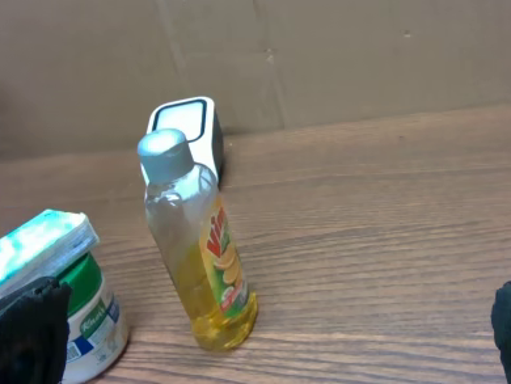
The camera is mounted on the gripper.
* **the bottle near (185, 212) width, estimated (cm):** 4.6
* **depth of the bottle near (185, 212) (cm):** 26.2
